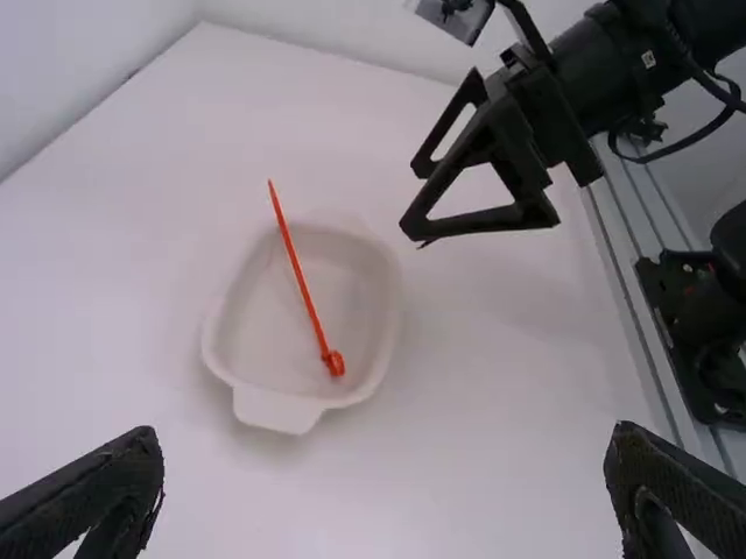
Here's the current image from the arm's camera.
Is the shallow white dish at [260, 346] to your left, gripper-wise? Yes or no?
Yes.

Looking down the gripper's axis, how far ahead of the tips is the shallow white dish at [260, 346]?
The shallow white dish at [260, 346] is 250 millimetres ahead.

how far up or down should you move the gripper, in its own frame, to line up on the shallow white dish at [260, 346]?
The up/down move of the end effector in its own frame that lines it up with the shallow white dish at [260, 346] is 143 millimetres down.

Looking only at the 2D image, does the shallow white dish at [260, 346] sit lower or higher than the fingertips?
The shallow white dish at [260, 346] is higher in the 2D image.

